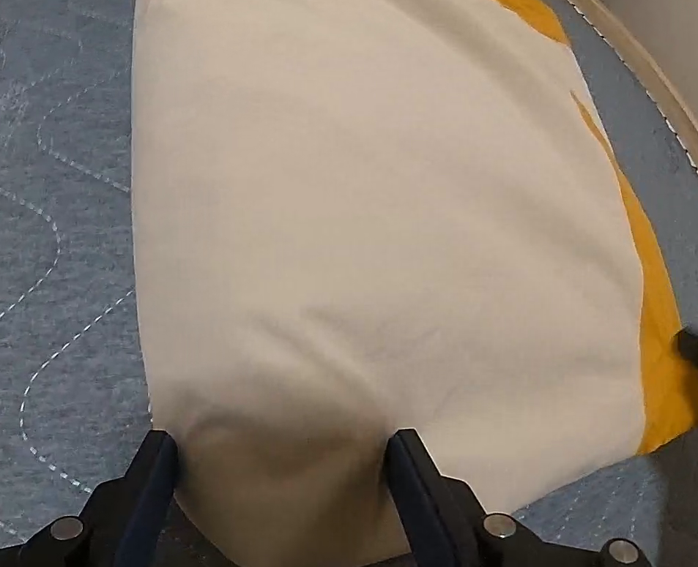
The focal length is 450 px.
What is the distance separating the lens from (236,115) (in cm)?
15.1

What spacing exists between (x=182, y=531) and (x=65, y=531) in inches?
2.85

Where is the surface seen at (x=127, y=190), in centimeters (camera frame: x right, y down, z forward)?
(-9.3, -4.2, 17.5)

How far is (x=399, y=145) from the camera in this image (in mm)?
177

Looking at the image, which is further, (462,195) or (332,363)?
(462,195)

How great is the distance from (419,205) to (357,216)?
0.096ft

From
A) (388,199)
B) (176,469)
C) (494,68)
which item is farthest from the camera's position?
(494,68)

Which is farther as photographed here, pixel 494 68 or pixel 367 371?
pixel 494 68

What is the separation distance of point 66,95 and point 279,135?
0.13 metres

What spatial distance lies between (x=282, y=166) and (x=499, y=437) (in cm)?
12.7

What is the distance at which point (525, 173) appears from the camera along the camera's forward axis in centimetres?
21.6

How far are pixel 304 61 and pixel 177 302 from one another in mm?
113

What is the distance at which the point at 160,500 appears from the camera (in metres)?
0.09

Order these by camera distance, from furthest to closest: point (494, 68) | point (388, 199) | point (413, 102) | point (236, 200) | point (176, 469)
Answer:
1. point (494, 68)
2. point (413, 102)
3. point (388, 199)
4. point (236, 200)
5. point (176, 469)

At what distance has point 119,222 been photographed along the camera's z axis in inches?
6.58

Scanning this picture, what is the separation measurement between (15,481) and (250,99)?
158mm

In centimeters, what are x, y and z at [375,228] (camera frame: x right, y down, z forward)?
(0.9, -1.9, 15.6)

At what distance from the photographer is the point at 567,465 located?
18.2 cm

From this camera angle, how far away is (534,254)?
19.9cm

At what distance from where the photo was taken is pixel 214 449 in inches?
4.68

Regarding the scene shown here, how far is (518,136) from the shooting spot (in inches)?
9.04

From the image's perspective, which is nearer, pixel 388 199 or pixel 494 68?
pixel 388 199

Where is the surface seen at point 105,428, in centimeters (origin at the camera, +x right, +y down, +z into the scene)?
(-8.0, 4.8, 12.9)
